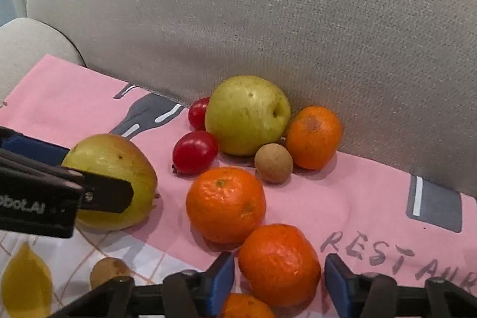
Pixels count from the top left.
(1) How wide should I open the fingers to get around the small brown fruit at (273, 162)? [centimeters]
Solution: I'd estimate 2.6 centimeters.
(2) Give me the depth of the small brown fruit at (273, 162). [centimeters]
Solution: The small brown fruit at (273, 162) sits about 20.4 centimeters away.
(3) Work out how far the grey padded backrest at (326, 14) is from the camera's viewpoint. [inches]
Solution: Depth: 7.5 inches.
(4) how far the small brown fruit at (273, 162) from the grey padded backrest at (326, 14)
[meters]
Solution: My estimate is 0.113 meters.
